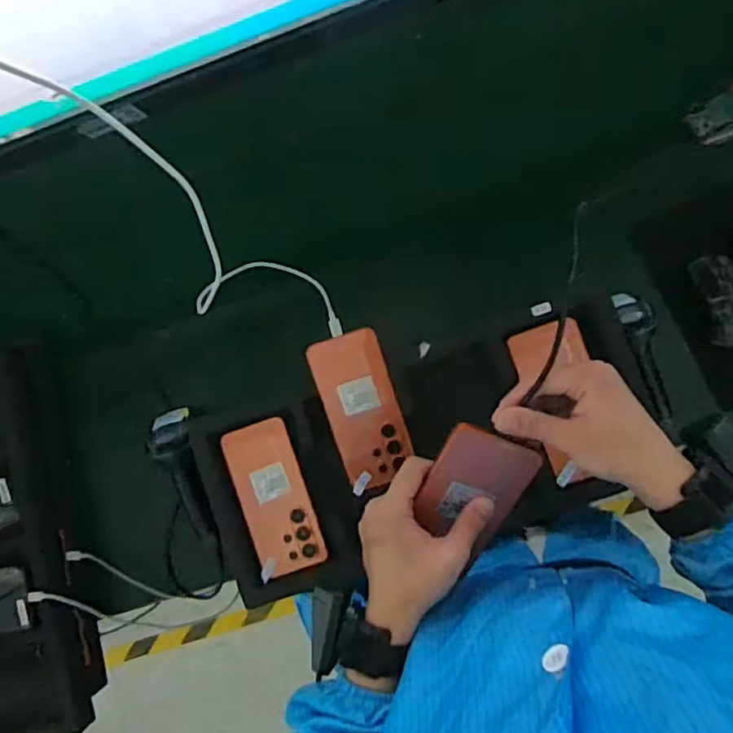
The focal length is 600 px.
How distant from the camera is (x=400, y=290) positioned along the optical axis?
2.149 ft

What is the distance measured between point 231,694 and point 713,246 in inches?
53.79

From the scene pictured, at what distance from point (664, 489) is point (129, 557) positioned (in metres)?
0.665

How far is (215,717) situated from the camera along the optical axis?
4.626ft

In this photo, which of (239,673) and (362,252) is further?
(239,673)

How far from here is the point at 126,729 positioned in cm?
147.1

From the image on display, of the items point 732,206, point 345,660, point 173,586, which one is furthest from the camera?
point 173,586

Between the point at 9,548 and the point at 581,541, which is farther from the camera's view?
the point at 9,548

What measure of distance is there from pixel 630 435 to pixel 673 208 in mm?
430

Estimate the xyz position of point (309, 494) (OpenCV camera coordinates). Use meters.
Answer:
(-0.064, 0.144, 0.676)

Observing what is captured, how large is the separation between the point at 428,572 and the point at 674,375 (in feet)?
1.507

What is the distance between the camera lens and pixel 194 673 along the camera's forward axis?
146.2 centimetres

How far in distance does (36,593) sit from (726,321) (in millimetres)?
910

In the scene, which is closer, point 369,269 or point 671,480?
point 671,480

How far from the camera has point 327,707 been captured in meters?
0.444

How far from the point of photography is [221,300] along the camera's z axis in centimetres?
80.5

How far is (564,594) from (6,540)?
698mm

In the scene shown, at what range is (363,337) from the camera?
65.4cm

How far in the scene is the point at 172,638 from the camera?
5.040ft

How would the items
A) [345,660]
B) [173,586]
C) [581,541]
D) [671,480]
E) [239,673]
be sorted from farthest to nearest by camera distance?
[239,673]
[173,586]
[581,541]
[345,660]
[671,480]

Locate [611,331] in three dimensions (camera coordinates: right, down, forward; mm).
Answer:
(258, -37, 635)

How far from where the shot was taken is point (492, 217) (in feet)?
2.135

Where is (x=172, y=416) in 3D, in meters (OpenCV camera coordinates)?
(-0.247, 0.064, 0.766)
